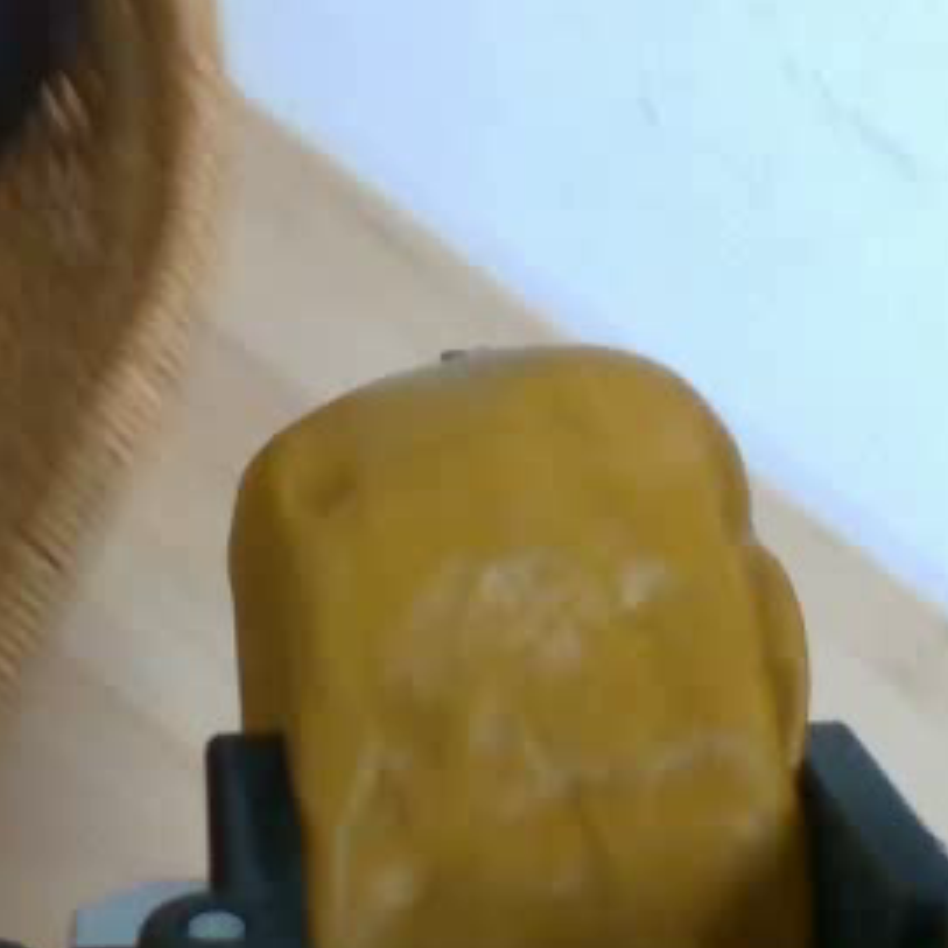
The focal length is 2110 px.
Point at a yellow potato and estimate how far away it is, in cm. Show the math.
Pixel: (533, 781)
Edges: (294, 779), (804, 745)
Size in the image = sqrt((804 - 294)**2 + (779 - 745)**2) = 511 px
Physical size ~ 4.3 cm
Distance = focal length * physical size / size in the image = 2110 * 4.3 / 511 = 17.8 cm
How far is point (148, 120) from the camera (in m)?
0.371
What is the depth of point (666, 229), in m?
0.453
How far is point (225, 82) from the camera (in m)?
0.356
